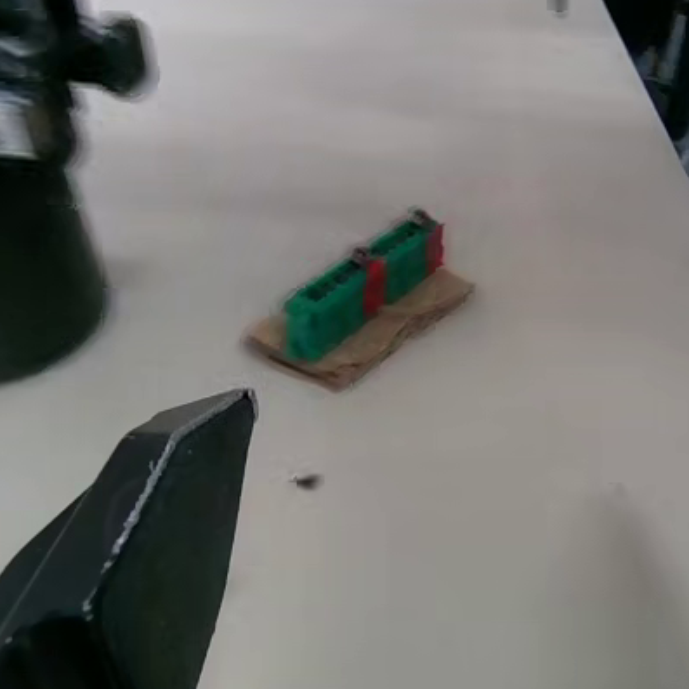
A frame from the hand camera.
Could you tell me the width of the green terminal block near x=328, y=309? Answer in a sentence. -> Edge to edge, the green terminal block near x=328, y=309 spans 13 mm.
